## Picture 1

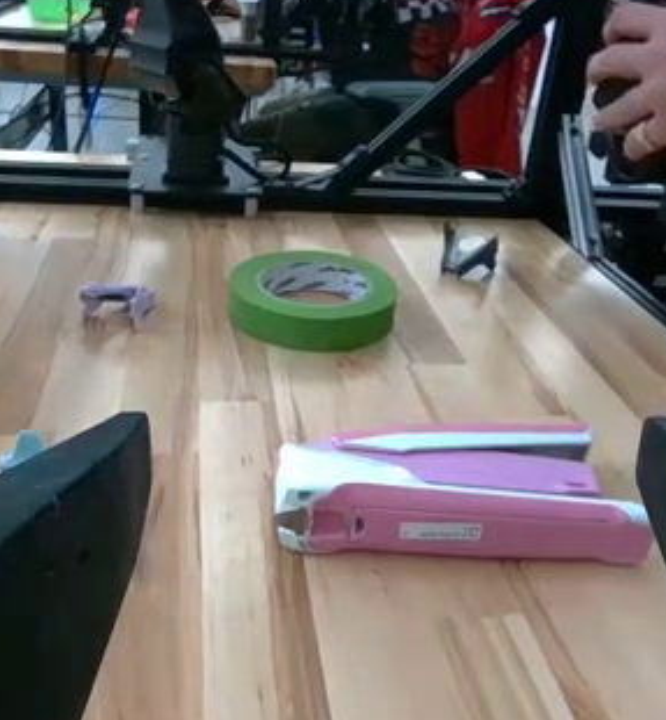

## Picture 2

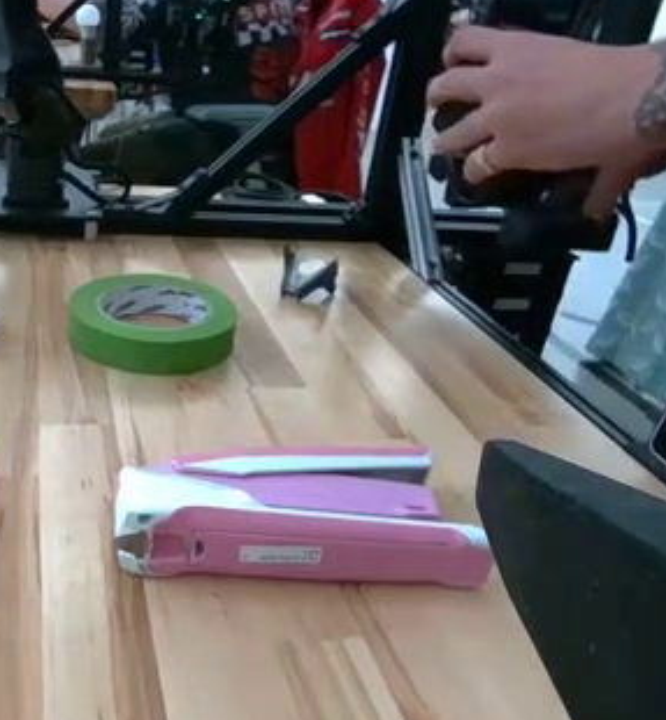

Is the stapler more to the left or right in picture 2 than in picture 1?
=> left
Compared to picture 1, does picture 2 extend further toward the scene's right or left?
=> right
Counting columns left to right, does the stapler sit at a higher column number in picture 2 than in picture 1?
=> no
